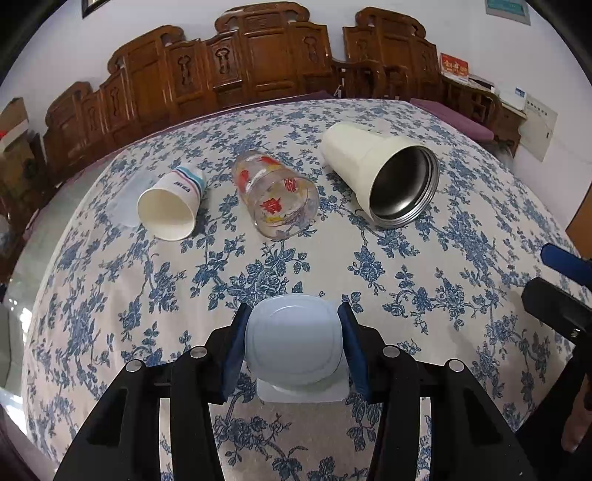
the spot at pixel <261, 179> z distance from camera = 189 millimeters
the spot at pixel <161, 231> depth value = 230 millimeters
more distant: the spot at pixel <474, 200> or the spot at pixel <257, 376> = The spot at pixel <474, 200>
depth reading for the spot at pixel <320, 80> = 1011 millimeters
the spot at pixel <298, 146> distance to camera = 359 millimeters
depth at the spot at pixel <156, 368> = 69 millimeters
